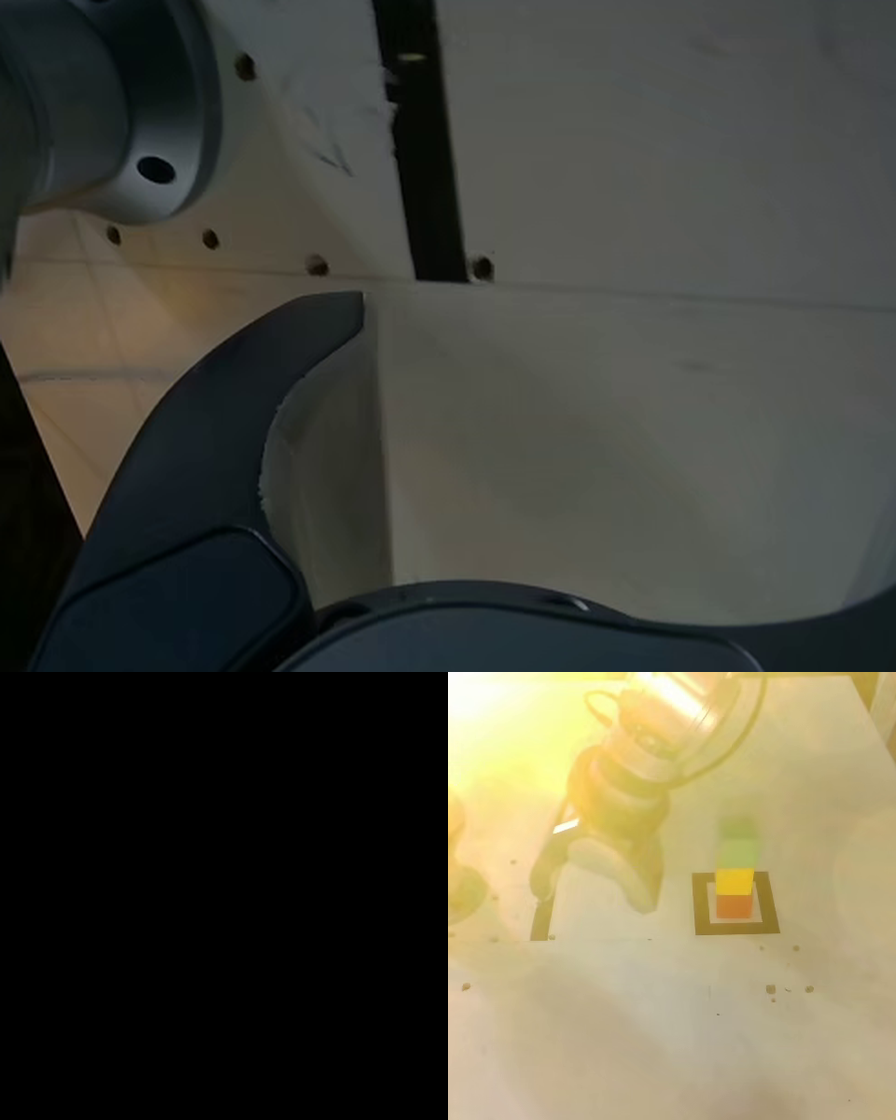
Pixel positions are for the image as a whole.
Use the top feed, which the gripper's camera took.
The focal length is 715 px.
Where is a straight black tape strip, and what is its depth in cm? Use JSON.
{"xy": [417, 94], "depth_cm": 20.9}
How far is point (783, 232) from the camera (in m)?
0.175
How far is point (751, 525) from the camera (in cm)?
21.5
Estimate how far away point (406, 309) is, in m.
0.248
